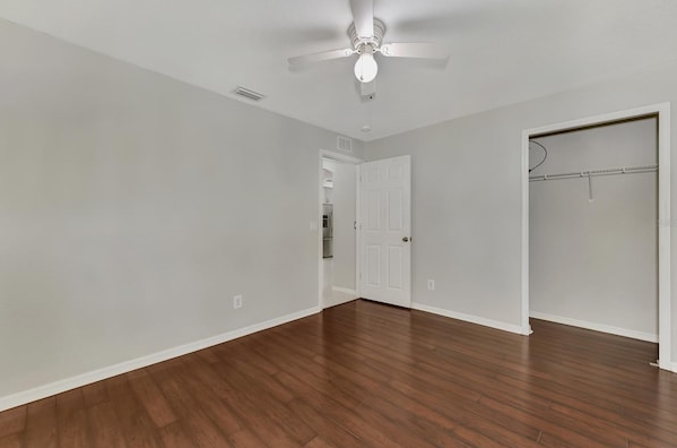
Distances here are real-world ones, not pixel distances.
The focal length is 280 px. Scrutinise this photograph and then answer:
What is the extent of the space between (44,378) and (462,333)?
3.66 metres

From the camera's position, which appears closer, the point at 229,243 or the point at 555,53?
the point at 555,53

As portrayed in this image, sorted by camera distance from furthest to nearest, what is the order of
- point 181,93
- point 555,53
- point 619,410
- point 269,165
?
1. point 269,165
2. point 181,93
3. point 555,53
4. point 619,410

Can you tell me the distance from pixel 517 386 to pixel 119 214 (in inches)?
134

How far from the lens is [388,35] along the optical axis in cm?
206

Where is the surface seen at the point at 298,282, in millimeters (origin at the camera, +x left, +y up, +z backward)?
(513, -750, -3665)

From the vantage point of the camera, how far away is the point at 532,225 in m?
3.70

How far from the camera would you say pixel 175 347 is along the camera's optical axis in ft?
8.60

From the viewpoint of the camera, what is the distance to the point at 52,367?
2037 millimetres

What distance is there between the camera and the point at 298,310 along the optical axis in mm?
3652

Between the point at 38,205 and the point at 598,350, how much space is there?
16.0 ft

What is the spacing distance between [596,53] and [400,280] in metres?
3.06

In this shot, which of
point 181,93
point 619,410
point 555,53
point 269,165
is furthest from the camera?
point 269,165

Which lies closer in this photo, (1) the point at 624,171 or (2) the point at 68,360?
(2) the point at 68,360

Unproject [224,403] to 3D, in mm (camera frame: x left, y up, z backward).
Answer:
(788, -1234, -1957)

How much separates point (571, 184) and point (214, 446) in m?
4.31

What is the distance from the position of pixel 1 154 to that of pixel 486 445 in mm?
3518

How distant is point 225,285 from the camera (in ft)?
9.76

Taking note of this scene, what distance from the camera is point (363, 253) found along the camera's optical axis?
4574 mm

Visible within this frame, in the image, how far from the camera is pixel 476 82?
271 cm

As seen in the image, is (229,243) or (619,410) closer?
(619,410)

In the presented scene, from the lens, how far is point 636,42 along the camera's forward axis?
214cm

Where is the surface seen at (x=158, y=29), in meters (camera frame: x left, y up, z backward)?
(1.27, 1.37, -1.99)
